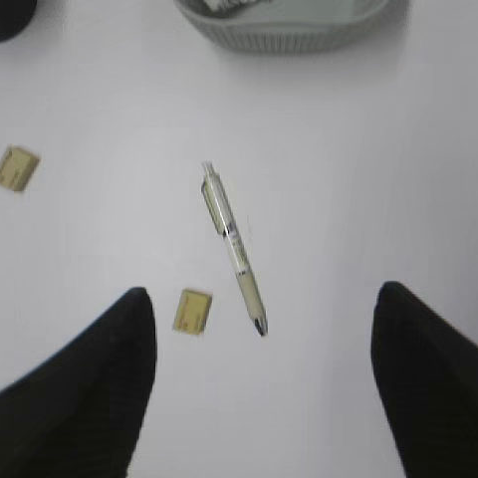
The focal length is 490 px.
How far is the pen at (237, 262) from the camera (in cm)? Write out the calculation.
Real span ≈ 14.4 cm
Opposite edges: (204, 164), (263, 336)
Apparent span = √((263 - 204)² + (336 - 164)²) = 182 px
Distance = focal length × real span / apparent span = 490 × 14.4 / 182 = 38.8 cm
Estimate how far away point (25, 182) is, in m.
0.390
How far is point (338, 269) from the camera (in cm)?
39.0
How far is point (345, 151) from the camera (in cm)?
38.9
